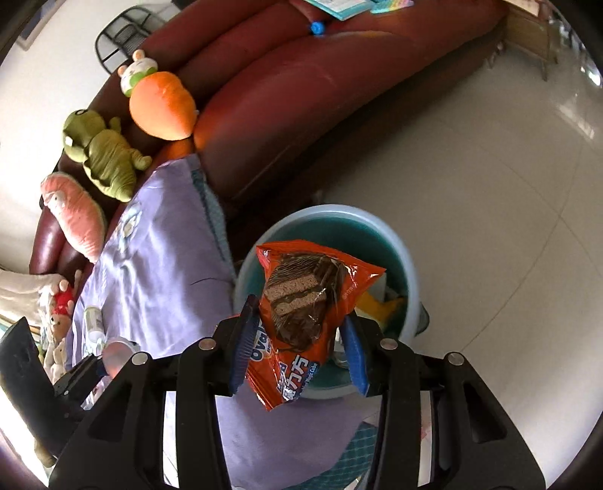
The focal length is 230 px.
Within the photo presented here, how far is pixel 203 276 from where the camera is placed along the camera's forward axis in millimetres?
289

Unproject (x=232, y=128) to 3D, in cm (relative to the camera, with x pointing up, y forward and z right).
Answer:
(29.5, 52.3, -16.8)

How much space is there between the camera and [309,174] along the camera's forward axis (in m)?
0.635

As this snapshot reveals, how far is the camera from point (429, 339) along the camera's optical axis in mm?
510

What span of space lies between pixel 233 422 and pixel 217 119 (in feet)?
2.297

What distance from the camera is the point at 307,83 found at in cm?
46.9

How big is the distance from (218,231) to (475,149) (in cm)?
87.8

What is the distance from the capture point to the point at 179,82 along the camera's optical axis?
2.103 ft

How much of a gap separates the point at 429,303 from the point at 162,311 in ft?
2.024

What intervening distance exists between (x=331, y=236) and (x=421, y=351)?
17.81 inches

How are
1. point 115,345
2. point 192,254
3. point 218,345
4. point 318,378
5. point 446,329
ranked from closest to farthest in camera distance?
point 218,345 → point 115,345 → point 318,378 → point 192,254 → point 446,329

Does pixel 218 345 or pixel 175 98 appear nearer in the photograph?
pixel 218 345

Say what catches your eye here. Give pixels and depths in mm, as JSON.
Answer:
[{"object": "dark red leather sofa", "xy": [283, 98], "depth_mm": 484}, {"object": "round teal plastic bin", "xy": [409, 264], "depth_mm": 213}, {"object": "lilac floral blanket", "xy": [166, 264], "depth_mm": 304}, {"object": "chocolate cake slice", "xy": [302, 302], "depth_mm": 100}]

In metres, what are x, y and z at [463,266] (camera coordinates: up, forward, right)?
(-0.064, 0.530, 0.465)

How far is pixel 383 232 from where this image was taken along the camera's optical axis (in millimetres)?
239

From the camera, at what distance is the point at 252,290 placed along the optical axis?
316mm

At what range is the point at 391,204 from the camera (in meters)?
0.705

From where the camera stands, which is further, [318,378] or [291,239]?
[291,239]
